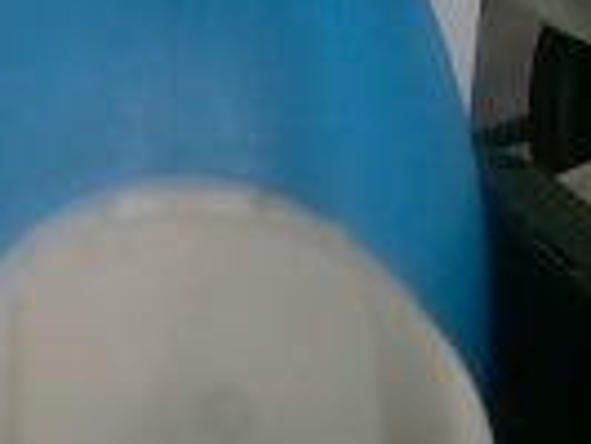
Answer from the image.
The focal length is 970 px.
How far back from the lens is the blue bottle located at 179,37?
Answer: 7.6 cm or so.
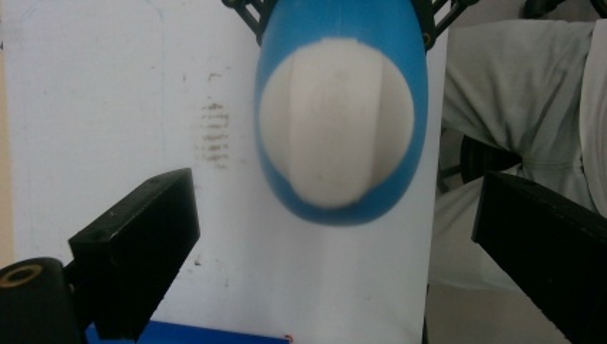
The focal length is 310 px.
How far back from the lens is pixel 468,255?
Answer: 44.4 cm or so.
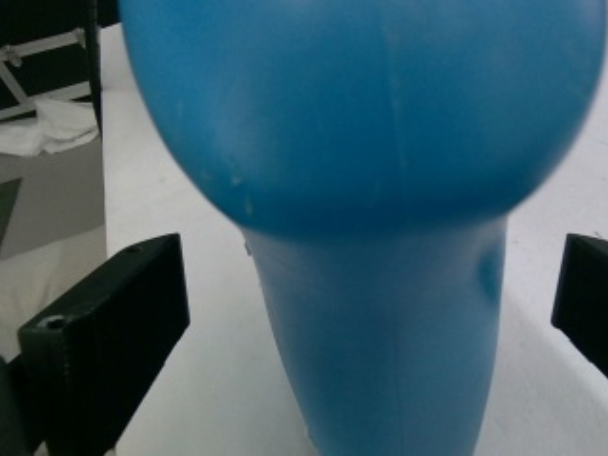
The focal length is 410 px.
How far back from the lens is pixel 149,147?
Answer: 33.2 cm or so.
